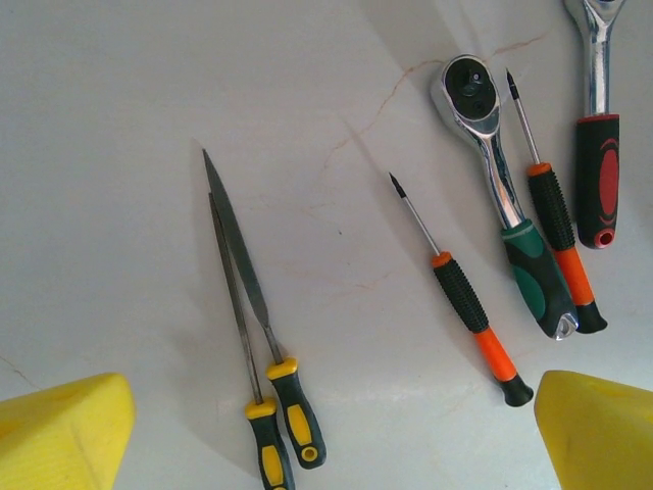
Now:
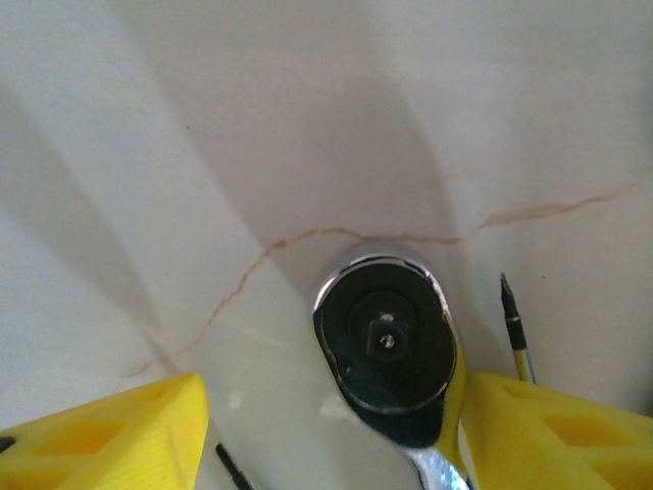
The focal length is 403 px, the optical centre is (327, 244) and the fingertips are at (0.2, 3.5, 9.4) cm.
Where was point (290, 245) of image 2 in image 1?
[415, 69]
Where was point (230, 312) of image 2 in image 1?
[389, 106]
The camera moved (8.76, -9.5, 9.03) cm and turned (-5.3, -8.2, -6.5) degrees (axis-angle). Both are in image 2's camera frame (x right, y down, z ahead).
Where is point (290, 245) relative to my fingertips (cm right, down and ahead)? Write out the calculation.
Same point in image 1: (415, 69)
Lens distortion: small
Corrected for the turn = (415, 69) rotated by (5.3, 8.2, 6.5) degrees = (507, 29)
Shift in x = 507 - 290 = 217 px
Pixels from centre = 507 - 327 = 180 px
Depth = (focal length * move right - pixels from centre * move ahead) / shift = (403 * 8.76 - 180 * 9.03) / 217 = (3530.28 - 1625.4) / 217 = 1904.88 / 217 = 8.8 cm
Right of the camera = (x - centre x) * depth / focal length = (290 - 327) * 8.8 / 403 = -0.8 cm
Down from the camera = (y - centre y) * depth / focal length = (245 - 244) * 8.8 / 403 = 0.0 cm
Offset = (right, down, depth) - fingertips = (-0.8, 0.0, 8.8) - (0.2, 3.5, 9.4) = (-1.0, -3.5, -0.6) cm
Between the fingers? no
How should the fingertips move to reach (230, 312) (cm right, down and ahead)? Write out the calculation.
Same point in image 1: (389, 106)
Lens distortion: small
Corrected for the turn = (389, 106) rotated by (5.3, 8.2, 6.5) degrees = (472, 69)
Shift in y = 69 - 312 = -243 px
Pixels from centre = 69 - 244 = -175 px
Depth = (focal length * move down - pixels from centre * move ahead) / shift = (403 * (-9.5) - (-175) * 9.03) / (-243) = (-3828.5 - (-1580.25)) / (-243) = -2248.25 / (-243) = 9.3 cm
Right of the camera = (x - centre x) * depth / focal length = (230 - 327) * 9.3 / 403 = -2.2 cm
Down from the camera = (y - centre y) * depth / focal length = (312 - 244) * 9.3 / 403 = 1.6 cm
Offset = (right, down, depth) - fingertips = (-2.2, 1.6, 9.3) - (0.2, 3.5, 9.4) = (-2.4, -1.9, -0.1) cm
Between the fingers? no
